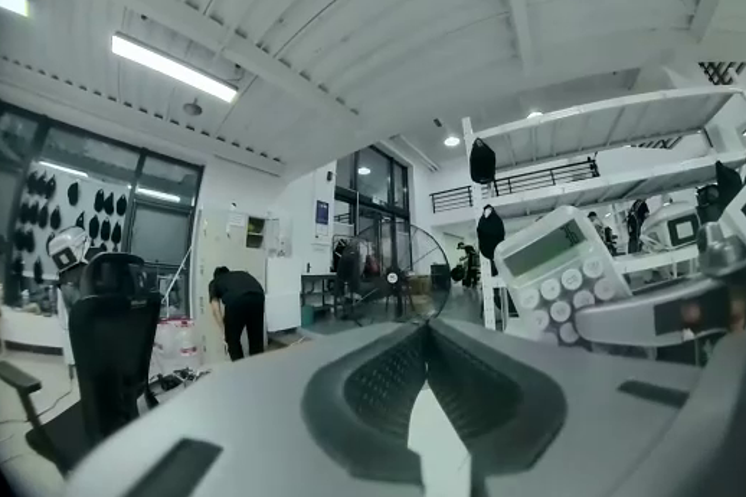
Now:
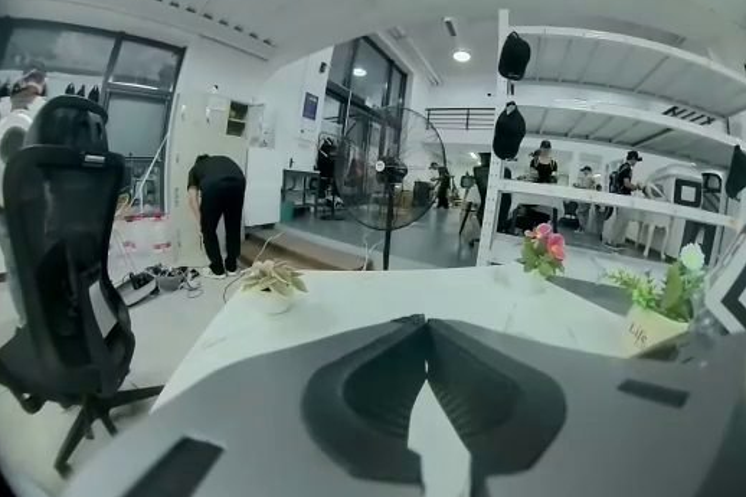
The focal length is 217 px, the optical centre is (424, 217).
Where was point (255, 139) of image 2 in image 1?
[273, 249]
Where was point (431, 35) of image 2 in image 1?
[421, 129]
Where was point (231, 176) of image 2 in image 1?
[252, 291]
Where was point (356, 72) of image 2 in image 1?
[361, 171]
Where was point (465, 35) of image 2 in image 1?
[451, 123]
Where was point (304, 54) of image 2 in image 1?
[311, 168]
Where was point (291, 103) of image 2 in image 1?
[304, 212]
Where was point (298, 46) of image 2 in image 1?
[305, 162]
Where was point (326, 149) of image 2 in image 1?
[340, 250]
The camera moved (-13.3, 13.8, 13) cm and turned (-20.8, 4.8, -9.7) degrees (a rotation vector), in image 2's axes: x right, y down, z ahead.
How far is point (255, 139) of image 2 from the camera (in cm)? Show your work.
In image 1: (273, 249)
Lens distortion: too large to triangulate
Depth by eye ≈ 222.8 cm
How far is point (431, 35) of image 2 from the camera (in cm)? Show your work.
In image 1: (421, 129)
Lens distortion: too large to triangulate
Depth by eye ≈ 477.1 cm
